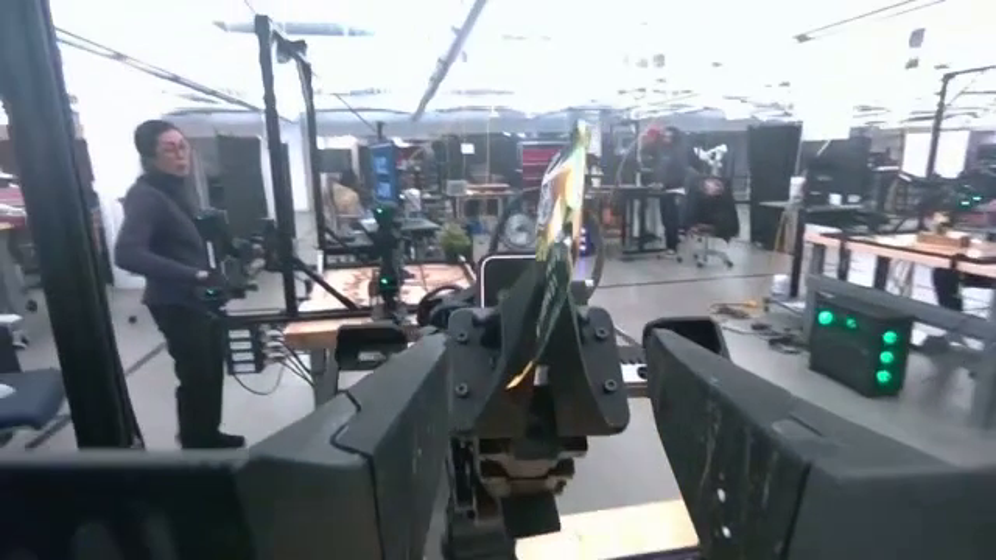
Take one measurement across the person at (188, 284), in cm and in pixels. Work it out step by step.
True size ≈ 28.2 cm
Edges: (144, 295), (219, 277)
Apparent size = √((219 - 144)² + (295 - 277)²) = 77 px
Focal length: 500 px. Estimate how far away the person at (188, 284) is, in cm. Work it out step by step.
Distance = focal length · true size / apparent size = 500 · 28.2 / 77 = 183.1 cm
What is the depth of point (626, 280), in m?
5.080
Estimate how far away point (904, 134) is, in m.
4.294
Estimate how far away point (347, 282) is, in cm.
234.5
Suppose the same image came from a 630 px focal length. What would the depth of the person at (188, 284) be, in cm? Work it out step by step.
Distance = focal length · true size / apparent size = 630 · 28.2 / 77 = 230.7 cm
